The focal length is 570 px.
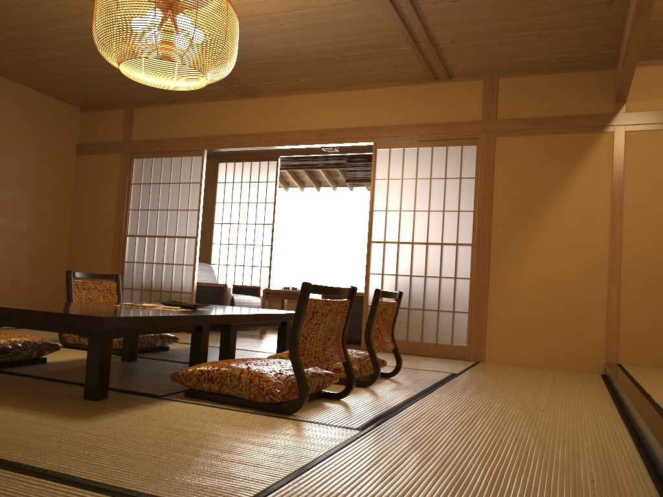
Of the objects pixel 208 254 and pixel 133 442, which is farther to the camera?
pixel 208 254

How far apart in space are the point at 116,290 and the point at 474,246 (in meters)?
2.99

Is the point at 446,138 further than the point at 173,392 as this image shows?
Yes

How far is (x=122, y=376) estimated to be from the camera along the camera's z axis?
3010mm

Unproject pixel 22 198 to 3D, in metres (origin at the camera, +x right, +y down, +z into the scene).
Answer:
(-3.32, -0.65, 6.16)

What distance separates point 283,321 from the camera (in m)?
3.95

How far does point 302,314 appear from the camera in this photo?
2.34 metres

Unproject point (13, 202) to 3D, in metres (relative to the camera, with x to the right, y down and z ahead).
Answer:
(-3.36, -0.61, 6.07)

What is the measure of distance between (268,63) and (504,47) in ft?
6.59

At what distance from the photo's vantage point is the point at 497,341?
483 centimetres

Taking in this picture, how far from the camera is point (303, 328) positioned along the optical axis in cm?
239

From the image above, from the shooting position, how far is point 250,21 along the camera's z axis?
4318 mm

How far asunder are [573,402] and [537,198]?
7.18ft

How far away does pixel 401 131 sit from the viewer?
5280 millimetres

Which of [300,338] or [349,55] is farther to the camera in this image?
[349,55]

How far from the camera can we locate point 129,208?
648cm

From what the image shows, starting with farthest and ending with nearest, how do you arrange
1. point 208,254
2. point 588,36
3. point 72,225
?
point 208,254 → point 72,225 → point 588,36

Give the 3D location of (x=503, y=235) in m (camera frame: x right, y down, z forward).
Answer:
(1.46, -0.20, 4.88)

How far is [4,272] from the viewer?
5.99 metres

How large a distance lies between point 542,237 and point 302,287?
307 centimetres

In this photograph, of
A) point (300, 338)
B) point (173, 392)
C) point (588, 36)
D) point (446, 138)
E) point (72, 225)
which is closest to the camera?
point (300, 338)

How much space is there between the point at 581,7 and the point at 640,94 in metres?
1.15

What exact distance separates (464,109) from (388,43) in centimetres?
98
